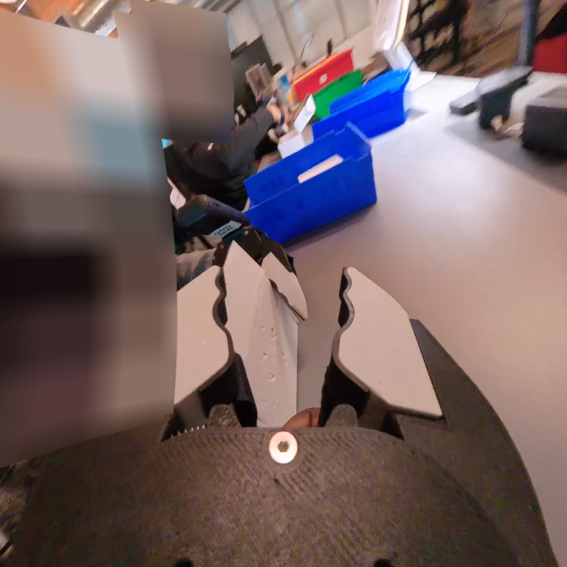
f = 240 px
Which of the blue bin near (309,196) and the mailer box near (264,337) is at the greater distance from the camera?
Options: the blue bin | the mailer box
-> the blue bin
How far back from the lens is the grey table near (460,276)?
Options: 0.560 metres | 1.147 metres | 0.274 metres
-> 0.274 metres
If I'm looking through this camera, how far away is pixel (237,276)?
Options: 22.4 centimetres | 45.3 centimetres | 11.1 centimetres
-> 22.4 centimetres
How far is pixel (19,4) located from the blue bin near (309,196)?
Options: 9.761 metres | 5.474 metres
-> 5.474 metres
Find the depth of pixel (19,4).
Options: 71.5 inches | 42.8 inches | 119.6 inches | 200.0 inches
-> 119.6 inches
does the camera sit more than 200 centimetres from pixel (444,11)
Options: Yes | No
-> Yes
